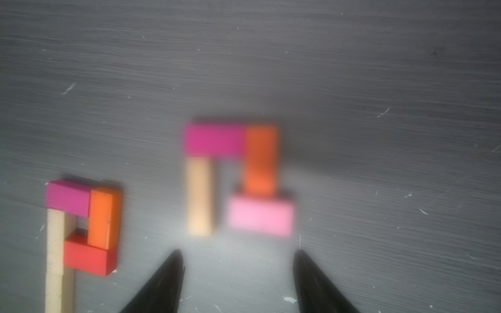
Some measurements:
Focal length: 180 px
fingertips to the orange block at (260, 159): Right: 1 in; up: 1 in; forward: 3 in.
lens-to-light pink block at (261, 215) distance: 6 in.
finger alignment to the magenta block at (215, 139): Left: 1 in; up: 1 in.
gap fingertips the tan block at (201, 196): 3 in.
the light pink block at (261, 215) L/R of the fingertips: Right.
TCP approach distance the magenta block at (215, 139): 4 in.
